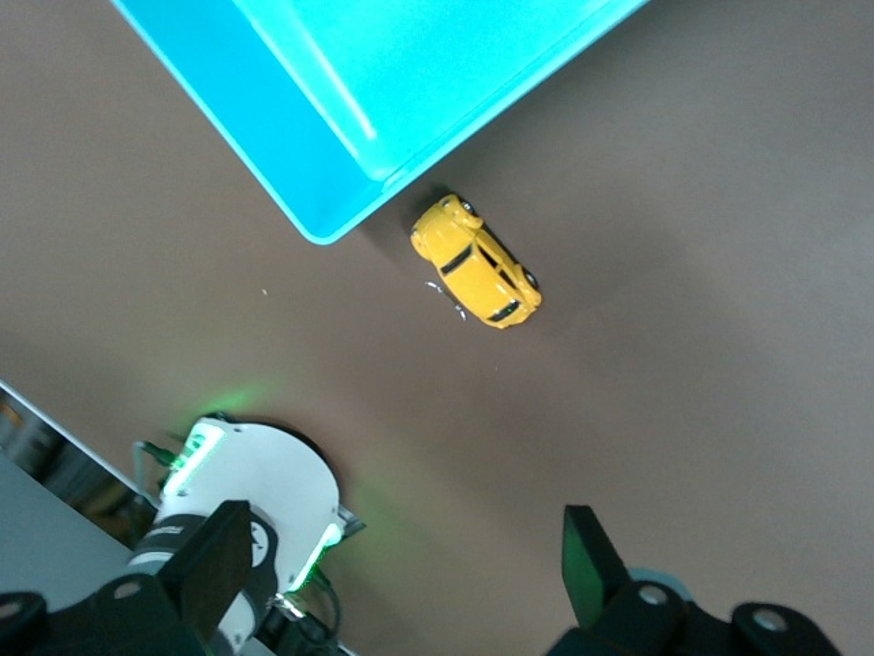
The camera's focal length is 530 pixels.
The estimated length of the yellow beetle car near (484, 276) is 0.103m.
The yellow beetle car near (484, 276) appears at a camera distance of 0.359m.
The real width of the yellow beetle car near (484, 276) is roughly 0.048m.
